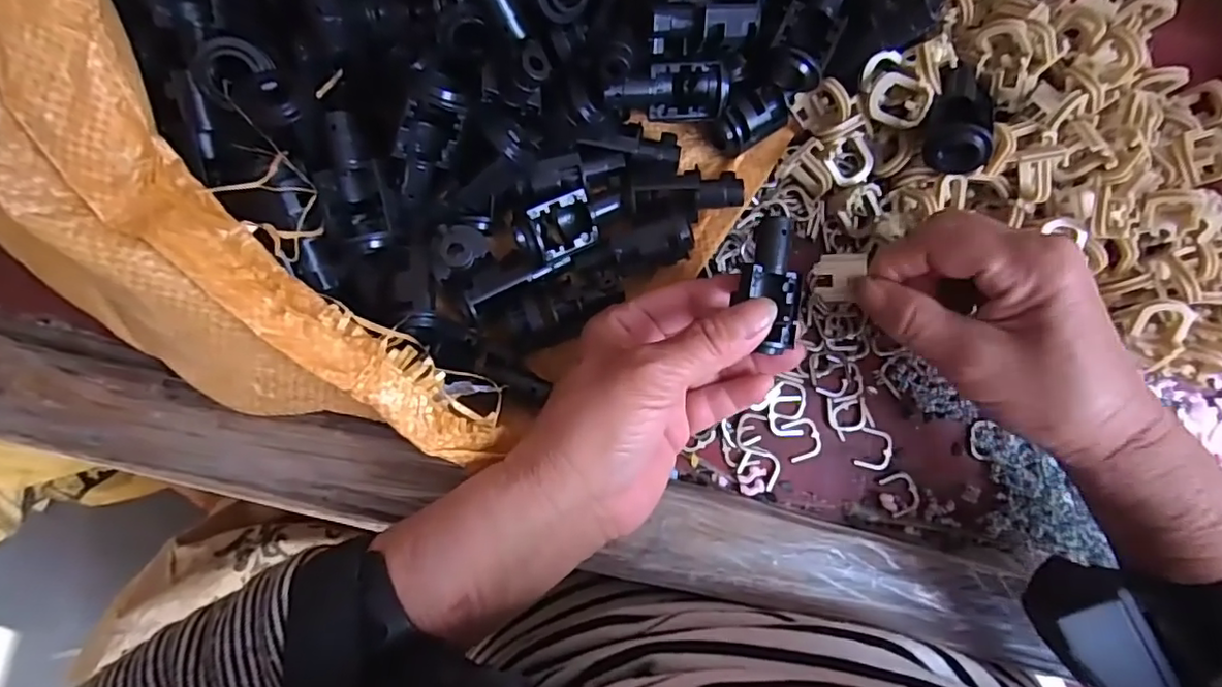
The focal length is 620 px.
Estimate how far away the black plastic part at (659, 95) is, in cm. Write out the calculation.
Edge pixels: (603, 94), (729, 91)
Physical size ≈ 5.4 cm
Size in the image = √((729 - 603)² + (94 - 91)²) = 126 px
Depth = focal length · physical size / size in the image = 620 · 5.4 / 126 = 26.6 cm
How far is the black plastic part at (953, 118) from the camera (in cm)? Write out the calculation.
Edge pixels: (958, 62), (957, 175)
Physical size ≈ 5.0 cm
Size in the image = √((958 - 957)² + (175 - 62)²) = 113 px
Depth = focal length · physical size / size in the image = 620 · 5.0 / 113 = 27.4 cm
